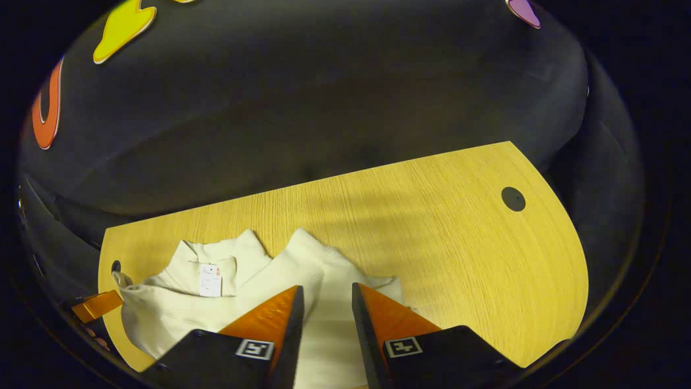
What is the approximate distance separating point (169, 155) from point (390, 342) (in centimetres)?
35.0

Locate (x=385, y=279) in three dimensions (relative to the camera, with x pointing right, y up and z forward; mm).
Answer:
(53, -123, 246)

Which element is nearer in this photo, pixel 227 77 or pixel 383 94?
pixel 227 77

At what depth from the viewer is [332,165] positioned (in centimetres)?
34.9

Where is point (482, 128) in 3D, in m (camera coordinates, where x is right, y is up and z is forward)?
(0.288, 0.152, 0.350)

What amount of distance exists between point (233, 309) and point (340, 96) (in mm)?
355

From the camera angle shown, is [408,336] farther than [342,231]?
No

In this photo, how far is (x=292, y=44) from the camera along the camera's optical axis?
6.22 inches

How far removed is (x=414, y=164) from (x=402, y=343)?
1.181ft

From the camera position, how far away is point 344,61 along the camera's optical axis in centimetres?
19.0

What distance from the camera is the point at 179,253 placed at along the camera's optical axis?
0.270 metres

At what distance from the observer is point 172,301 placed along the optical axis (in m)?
0.221

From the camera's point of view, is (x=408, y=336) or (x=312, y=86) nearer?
(x=408, y=336)

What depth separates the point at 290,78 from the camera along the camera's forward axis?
7.66 inches

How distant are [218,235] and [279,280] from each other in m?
0.160

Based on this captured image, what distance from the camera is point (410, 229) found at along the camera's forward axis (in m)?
0.296

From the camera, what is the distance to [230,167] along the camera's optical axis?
28.9 cm
